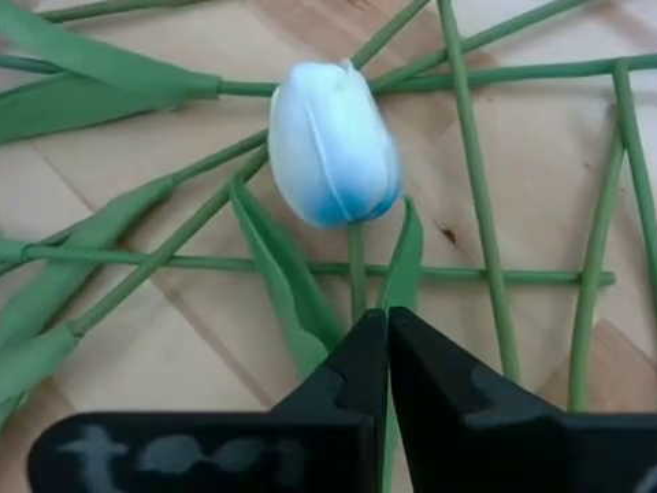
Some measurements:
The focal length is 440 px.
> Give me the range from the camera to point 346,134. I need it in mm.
approximately 106 millimeters
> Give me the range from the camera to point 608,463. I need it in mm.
approximately 35 millimeters
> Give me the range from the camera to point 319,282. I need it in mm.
approximately 135 millimeters
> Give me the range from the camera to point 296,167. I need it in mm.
approximately 110 millimeters
